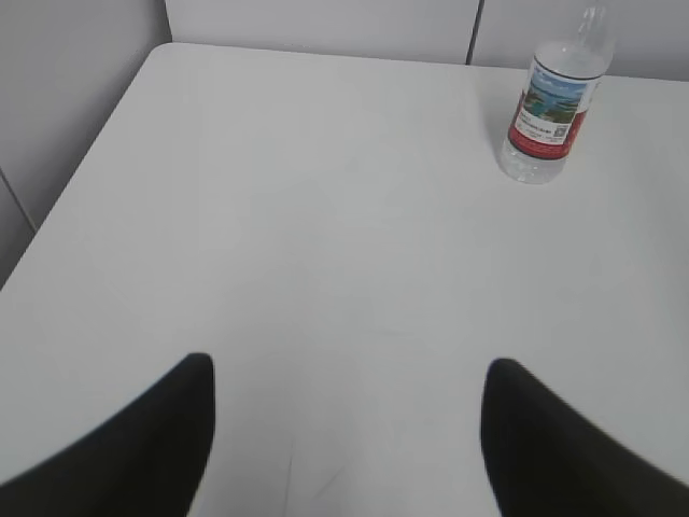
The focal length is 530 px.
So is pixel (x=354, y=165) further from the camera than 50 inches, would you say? No
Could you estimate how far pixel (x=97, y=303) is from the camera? 41.1 centimeters
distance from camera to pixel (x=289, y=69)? 67.0 centimeters
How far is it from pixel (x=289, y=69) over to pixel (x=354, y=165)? 20.4 centimeters
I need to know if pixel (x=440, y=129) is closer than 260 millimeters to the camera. No
